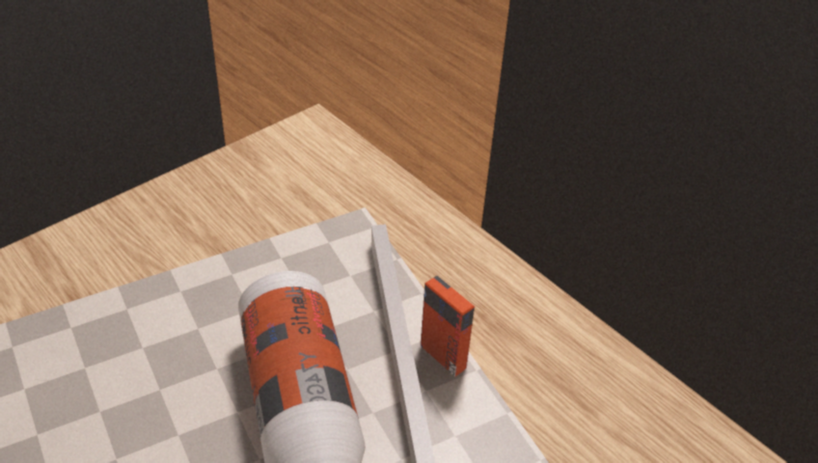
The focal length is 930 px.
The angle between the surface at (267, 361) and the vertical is 52 deg.
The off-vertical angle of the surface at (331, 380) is 56 deg.
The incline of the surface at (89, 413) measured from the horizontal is 0 deg.
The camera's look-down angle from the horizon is 44 deg.
